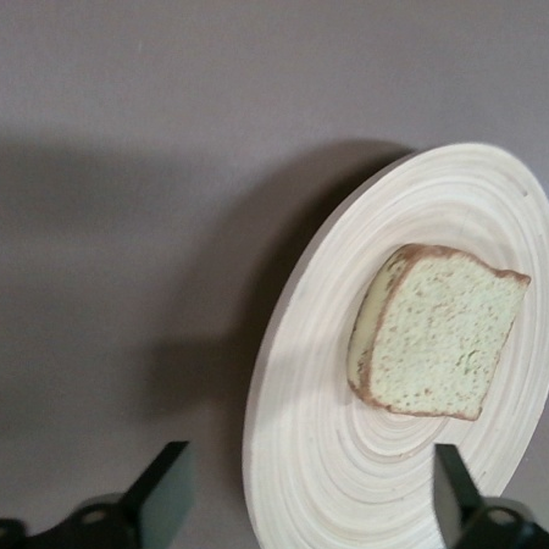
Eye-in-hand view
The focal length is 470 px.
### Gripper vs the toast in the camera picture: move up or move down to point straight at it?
Needs to go up.

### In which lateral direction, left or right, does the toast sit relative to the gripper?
Hmm, right.

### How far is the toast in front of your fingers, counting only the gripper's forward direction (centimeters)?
The toast is 13.8 cm ahead.

